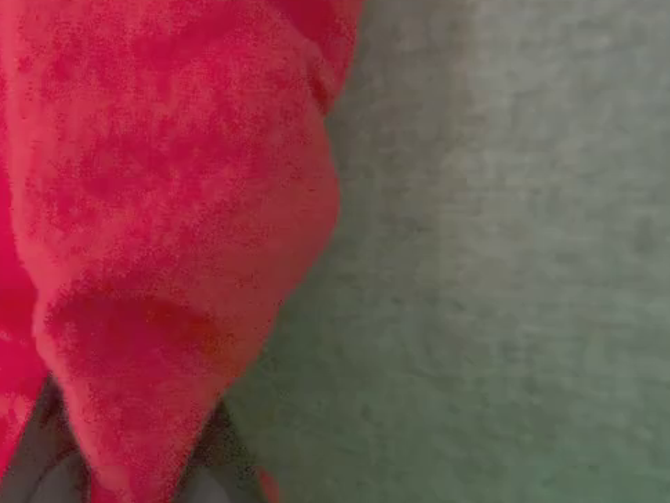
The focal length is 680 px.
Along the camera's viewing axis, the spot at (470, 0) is 9.1 cm out.
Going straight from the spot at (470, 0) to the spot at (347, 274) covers 3.9 cm.
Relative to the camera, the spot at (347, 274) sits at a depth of 10.2 cm.
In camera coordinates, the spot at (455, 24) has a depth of 9.2 cm.
